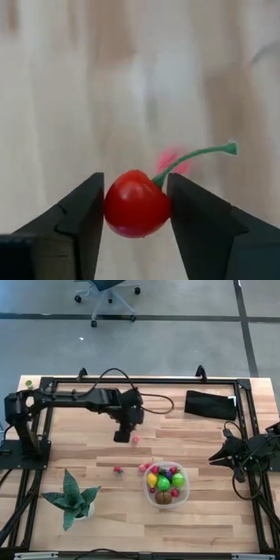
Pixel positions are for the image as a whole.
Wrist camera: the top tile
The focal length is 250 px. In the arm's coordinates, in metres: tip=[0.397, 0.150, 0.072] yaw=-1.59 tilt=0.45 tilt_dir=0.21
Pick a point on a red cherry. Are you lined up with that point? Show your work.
Red cherry: pixel (136, 204)
Going straight down, the gripper lands at: (141, 186)
Offset right in the image ≈ -0.001 m
Offset up in the image ≈ -0.005 m
Image right, in the arm's axes = (cos(yaw), sin(yaw)) = (cos(-1.59), sin(-1.59)) = (-0.019, -1.000)
Image up, in the arm's axes = (-sin(yaw), cos(yaw)) = (1.000, -0.019)
Move = offset right × image right + offset up × image up = -0.001 × (-0.019, -1.000) + (-0.005) × (1.000, -0.019) = (-0.005, 0.001) m
New position = tip + move = (0.397, 0.150) + (-0.005, 0.001) = (0.392, 0.151) m
Length of the move = √((-0.005)² + 0.001²) = 0.005 m
Lined up (within 0.02 m)? 0.005 < 0.02, so yes
